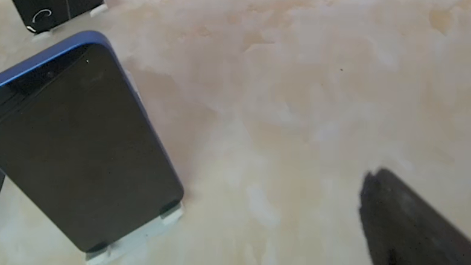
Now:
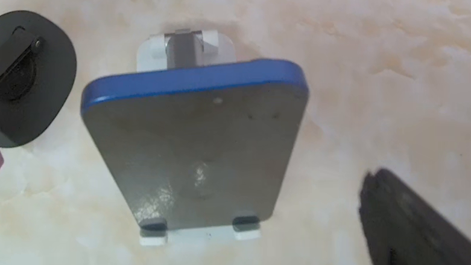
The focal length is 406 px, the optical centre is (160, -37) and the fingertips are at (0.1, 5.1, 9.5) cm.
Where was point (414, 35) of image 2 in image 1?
[264, 11]
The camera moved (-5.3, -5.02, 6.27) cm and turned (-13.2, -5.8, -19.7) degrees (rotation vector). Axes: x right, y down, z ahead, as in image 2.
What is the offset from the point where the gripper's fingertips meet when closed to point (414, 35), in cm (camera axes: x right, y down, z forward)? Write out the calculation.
Match in image 1: (264, 11)
Lens distortion: small
Without the rotation = (264, 11) rotated by (13.2, 5.8, 19.7) degrees = (300, -41)
Parallax in x = 300 − 414 = -114 px
Pixels from centre = 300 − 160 = 140 px
Depth = (focal length × move right − pixels from centre × move ahead) / parallax = (406 × (-5.3) − 140 × 6.27) / (-114) = (-2151.8 − 877.8) / (-114) = -3029.6 / (-114) = 26.6 cm
Right of the camera ≈ 16.7 cm
Down from the camera ≈ 4.4 cm
Offset = (right, down, depth) − fingertips = (16.7, 4.4, 26.6) − (0.1, 5.1, 9.5) = (16.6, -0.7, 17.1) cm
If I closed now, would that point be between the fingertips? no
